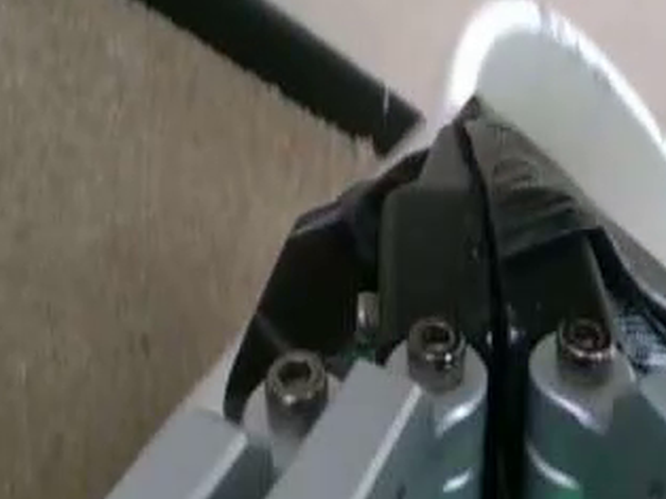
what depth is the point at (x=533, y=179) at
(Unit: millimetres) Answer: 122 mm
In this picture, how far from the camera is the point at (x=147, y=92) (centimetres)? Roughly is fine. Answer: 49 cm
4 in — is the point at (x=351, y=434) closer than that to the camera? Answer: Yes
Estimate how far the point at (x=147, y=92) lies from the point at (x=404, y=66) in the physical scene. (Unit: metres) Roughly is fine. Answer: 0.22 m
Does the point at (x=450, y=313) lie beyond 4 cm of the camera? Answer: Yes
